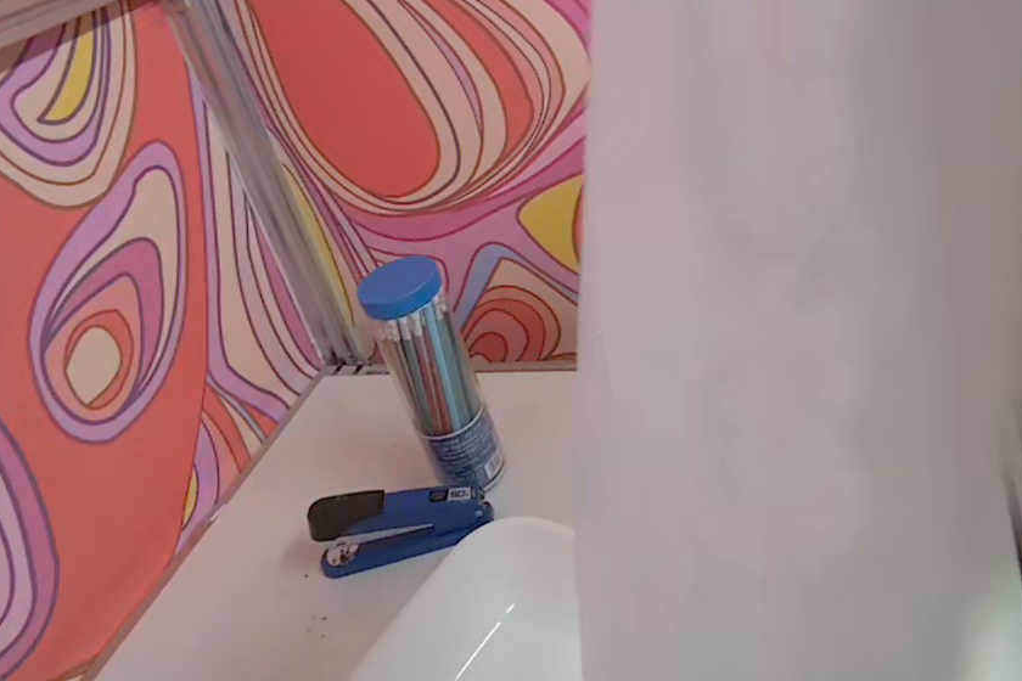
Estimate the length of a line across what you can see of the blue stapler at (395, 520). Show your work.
Actual span ~ 14.6 cm
Edges: (317, 540), (484, 499)
Span in pixels = sqrt((484 - 317)**2 + (540 - 499)**2) = 172 px
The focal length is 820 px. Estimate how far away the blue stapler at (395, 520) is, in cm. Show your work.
Depth = focal length * actual span / span in pixels = 820 * 14.6 / 172 = 69.6 cm
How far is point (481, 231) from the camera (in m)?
0.894
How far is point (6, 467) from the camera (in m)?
0.673
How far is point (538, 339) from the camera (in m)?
0.952
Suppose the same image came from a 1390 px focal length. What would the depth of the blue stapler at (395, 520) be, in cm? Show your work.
Depth = focal length * actual span / span in pixels = 1390 * 14.6 / 172 = 118.0 cm
